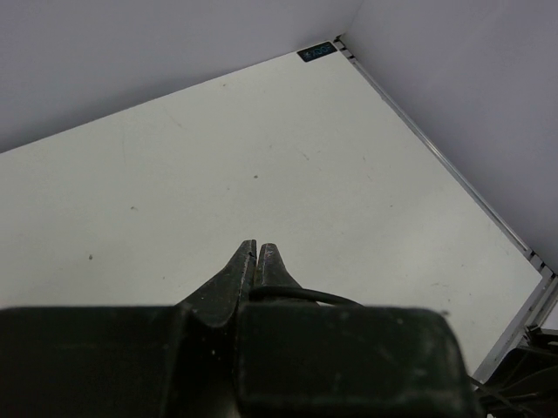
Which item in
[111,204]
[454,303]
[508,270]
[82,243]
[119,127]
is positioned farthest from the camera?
[508,270]

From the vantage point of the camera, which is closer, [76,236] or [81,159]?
[76,236]

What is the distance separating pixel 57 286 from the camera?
0.45 meters

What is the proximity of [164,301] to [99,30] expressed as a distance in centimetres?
37.0

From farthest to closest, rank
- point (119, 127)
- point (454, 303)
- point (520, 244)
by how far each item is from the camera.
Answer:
point (520, 244), point (454, 303), point (119, 127)

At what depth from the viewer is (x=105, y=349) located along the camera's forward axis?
3.2 centimetres

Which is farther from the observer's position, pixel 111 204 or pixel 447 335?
pixel 111 204

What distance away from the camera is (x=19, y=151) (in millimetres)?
501

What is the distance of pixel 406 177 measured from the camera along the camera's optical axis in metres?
0.70

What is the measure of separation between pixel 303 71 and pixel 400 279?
47.2cm

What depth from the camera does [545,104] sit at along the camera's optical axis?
613 mm

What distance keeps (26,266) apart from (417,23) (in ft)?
2.71

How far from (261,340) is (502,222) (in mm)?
872

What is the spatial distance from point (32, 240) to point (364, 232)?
516 millimetres

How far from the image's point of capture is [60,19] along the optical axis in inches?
15.72

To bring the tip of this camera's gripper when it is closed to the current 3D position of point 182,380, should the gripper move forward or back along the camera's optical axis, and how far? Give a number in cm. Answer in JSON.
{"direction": "back", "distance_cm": 10.6}

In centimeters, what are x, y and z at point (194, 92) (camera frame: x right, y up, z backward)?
(-14.4, 22.3, -63.6)

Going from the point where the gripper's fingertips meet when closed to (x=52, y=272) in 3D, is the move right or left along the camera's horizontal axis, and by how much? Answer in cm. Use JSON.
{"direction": "left", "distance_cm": 28.7}

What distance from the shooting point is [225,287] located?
0.09 m

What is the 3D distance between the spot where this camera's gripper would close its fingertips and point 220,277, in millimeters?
48

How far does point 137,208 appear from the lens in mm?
518

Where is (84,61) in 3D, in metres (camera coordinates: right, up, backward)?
(-0.258, 0.207, -0.464)

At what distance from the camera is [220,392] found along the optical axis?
0.06m

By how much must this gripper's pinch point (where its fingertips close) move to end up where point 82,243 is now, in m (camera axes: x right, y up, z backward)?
(-0.261, -0.027, -0.327)

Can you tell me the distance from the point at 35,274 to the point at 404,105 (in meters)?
0.81

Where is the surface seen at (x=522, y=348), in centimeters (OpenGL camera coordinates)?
(25.6, -14.0, -34.7)

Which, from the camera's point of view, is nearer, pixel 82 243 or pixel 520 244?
pixel 82 243
